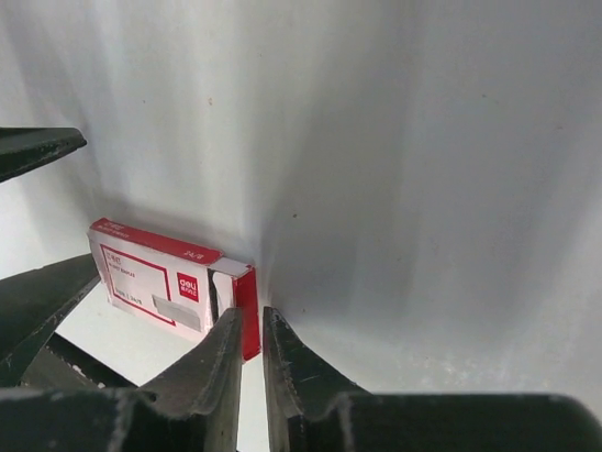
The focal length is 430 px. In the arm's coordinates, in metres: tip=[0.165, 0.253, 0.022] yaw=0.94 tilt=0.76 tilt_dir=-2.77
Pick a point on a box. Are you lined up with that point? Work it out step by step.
Box: at (174, 283)
Spot straight below the gripper: (252, 316)
Error right in the image ≈ -0.028 m
Error up in the image ≈ 0.008 m
Image right, in the arm's axes = (cos(yaw), sin(yaw)) = (cos(0.94), sin(0.94)) = (0.590, 0.808)
Image up, in the arm's axes = (-sin(yaw), cos(yaw)) = (-0.808, 0.590)
Move = error right × image right + error up × image up = -0.028 × (0.590, 0.808) + 0.008 × (-0.808, 0.590) = (-0.023, -0.018) m
Target = tip + move = (0.165, 0.253) + (-0.023, -0.018) = (0.142, 0.235) m
Distance to move = √((-0.023)² + (-0.018)²) = 0.029 m
Lined up (within 0.02 m)? 0.029 ≥ 0.02, so no
